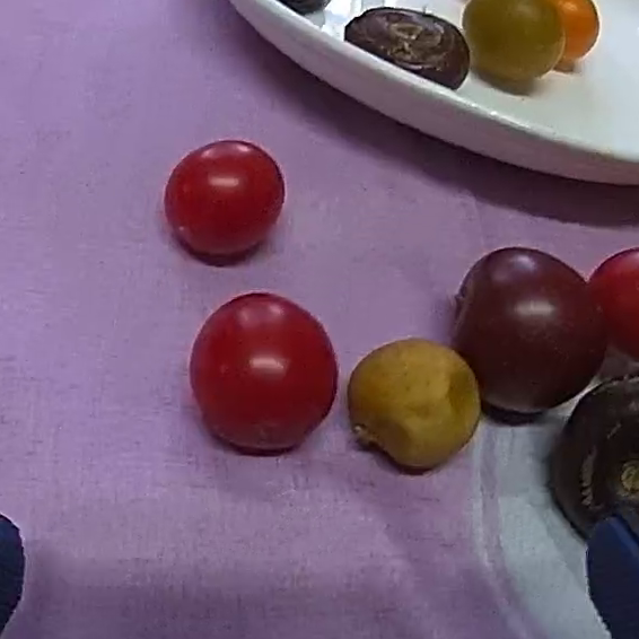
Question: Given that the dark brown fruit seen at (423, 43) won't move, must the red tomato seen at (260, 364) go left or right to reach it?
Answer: right

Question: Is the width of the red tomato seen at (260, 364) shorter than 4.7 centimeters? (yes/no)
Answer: yes

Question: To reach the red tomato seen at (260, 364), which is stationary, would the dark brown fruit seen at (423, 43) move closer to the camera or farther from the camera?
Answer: closer

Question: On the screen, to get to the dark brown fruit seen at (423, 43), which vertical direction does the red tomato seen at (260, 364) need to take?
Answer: up

